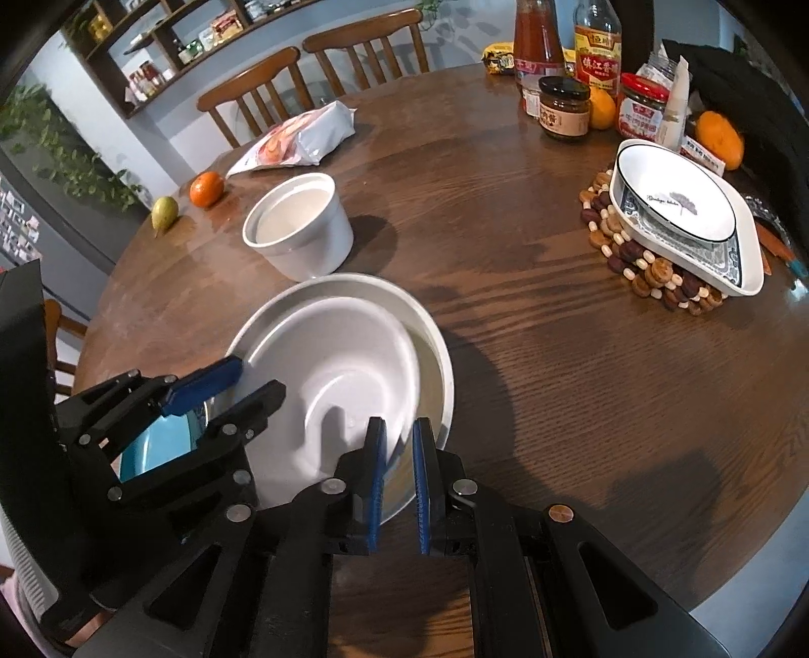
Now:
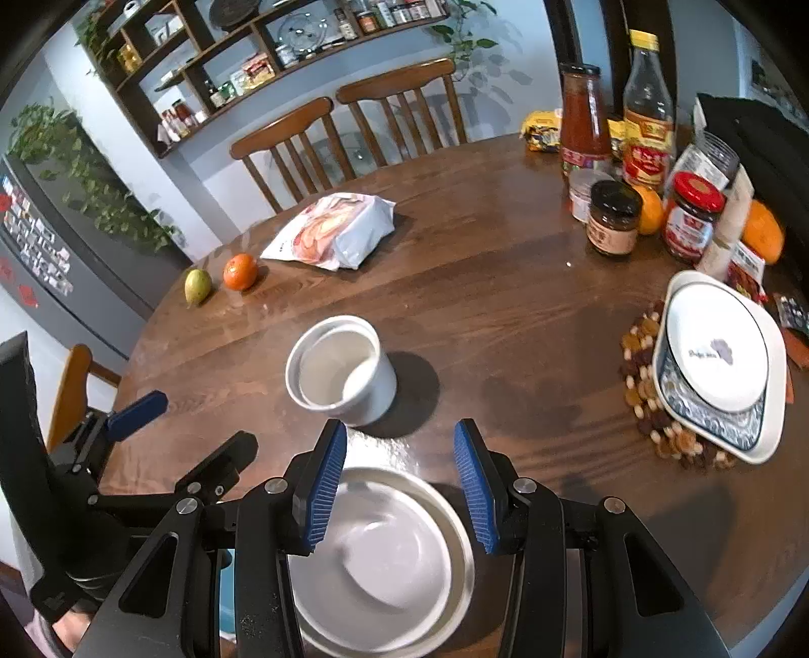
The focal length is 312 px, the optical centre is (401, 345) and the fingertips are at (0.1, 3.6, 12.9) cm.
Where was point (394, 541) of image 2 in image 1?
[359, 391]
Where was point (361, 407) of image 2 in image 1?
[317, 247]
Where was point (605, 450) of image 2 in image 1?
[577, 283]
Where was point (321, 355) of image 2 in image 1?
[279, 214]
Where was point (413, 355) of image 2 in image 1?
[371, 216]
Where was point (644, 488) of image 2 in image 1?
[626, 324]
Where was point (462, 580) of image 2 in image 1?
[440, 405]
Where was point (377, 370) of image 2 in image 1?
[333, 213]
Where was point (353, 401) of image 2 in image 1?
[306, 231]
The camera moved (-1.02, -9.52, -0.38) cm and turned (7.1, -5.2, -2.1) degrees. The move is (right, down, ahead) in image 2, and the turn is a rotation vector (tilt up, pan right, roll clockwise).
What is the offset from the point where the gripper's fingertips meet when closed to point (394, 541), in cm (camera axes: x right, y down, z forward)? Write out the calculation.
Match in image 1: (359, 391)
Lens distortion: too large to triangulate
Estimated depth ≈ 19.9 cm
Right of the camera ≈ -0.5 cm
Down from the camera ≈ 14.5 cm
From the fingertips = (right, down, depth) - fingertips = (-0.5, 14.5, 19.9) - (0.1, 3.6, 12.9) = (-0.6, 10.9, 7.0) cm
Would closing now pinch that exact spot? no
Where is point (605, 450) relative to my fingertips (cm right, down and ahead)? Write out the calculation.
Match in image 1: (577, 283)
Lens distortion: too large to triangulate
Estimated depth ≈ 19.0 cm
Right of the camera ≈ 15.5 cm
Down from the camera ≈ 7.9 cm
From the fingertips = (right, down, depth) - fingertips = (15.5, 7.9, 19.0) - (0.1, 3.6, 12.9) = (15.4, 4.3, 6.1) cm
Would closing now pinch that exact spot? no
